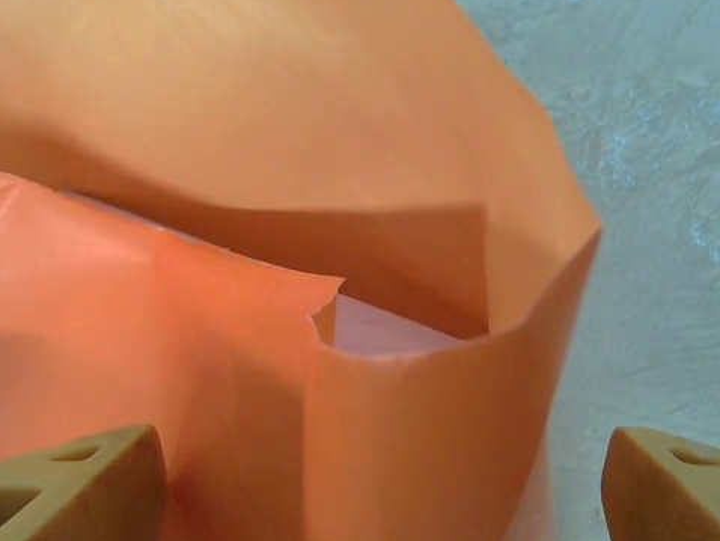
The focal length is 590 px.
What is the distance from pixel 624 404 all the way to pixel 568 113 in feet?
0.445

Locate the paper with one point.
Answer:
(204, 186)

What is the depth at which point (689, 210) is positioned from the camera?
0.233m

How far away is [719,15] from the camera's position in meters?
0.260

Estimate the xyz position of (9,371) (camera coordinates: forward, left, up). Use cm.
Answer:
(11.7, 6.7, -1.9)

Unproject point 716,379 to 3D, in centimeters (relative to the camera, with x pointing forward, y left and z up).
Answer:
(20.7, -12.6, -3.8)

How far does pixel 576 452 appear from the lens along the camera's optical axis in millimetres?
216

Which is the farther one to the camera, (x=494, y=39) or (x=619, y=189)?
(x=494, y=39)

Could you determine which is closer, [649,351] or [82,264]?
[82,264]

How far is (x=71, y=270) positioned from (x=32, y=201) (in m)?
0.018

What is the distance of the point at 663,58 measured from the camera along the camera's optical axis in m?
0.264

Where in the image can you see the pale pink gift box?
[392, 333]

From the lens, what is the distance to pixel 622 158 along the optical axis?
0.829 feet

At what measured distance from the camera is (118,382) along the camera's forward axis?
0.111 m

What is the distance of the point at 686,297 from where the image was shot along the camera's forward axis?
0.221 meters

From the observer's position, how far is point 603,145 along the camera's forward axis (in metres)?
0.259

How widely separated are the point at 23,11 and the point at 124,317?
0.067 meters

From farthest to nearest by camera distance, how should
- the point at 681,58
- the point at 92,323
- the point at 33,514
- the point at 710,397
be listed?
the point at 681,58
the point at 710,397
the point at 92,323
the point at 33,514
